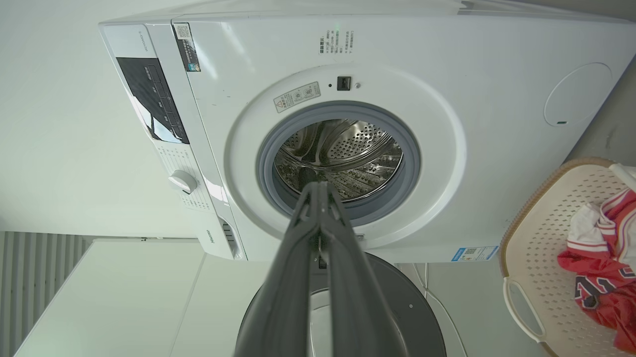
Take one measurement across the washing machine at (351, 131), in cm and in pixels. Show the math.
Physical span ≈ 81.6 cm
Opposite edges: (146, 131), (583, 131)
Apparent span = 583 - 146 = 437 px
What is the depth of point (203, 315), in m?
1.188
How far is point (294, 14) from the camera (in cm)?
32.7
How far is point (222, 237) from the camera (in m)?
0.635
